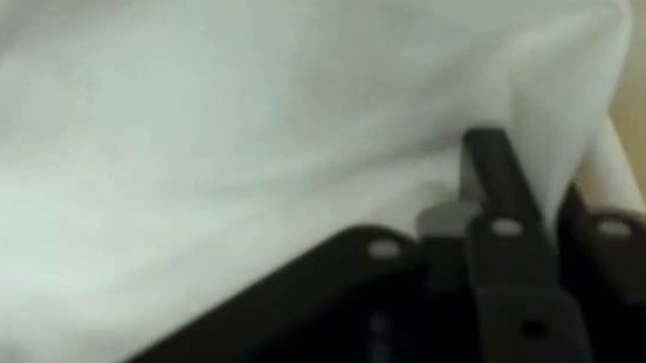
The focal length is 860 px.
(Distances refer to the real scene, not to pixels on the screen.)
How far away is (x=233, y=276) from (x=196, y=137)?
30 mm

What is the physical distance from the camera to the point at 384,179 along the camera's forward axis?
17.1 cm

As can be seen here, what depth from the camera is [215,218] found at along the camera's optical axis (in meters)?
0.182

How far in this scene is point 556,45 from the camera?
0.517 ft

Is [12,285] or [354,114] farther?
[12,285]

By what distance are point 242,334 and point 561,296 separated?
3.8cm

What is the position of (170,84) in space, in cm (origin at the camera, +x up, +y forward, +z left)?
(2.0, 17.8, 3.1)

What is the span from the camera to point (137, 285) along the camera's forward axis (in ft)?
0.621

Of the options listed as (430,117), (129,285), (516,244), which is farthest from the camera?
(129,285)

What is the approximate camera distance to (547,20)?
15.8 centimetres

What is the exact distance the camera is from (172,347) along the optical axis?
3.96 inches

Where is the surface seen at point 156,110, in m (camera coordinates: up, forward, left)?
(0.015, 0.179, 0.034)

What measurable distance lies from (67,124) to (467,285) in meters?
0.103

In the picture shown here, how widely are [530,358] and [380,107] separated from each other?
0.084 meters

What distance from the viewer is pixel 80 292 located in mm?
192

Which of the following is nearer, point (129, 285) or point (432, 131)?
point (432, 131)

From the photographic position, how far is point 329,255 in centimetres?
11.8

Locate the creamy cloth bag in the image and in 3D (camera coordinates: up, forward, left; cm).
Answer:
[77, 143], at (0.8, 18.3, 5.1)
